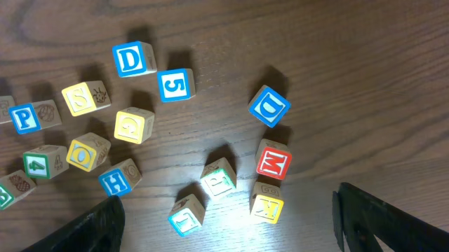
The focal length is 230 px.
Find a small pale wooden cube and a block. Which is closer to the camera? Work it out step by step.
Small pale wooden cube: pixel (45, 164), depth ≈ 25.6 cm
Block: pixel (269, 106), depth ≈ 22.1 cm
Compare the depths: 22.1 < 25.6
Closer to the camera: block
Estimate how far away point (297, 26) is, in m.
0.230
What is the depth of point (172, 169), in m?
0.278
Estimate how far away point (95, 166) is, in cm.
26.1
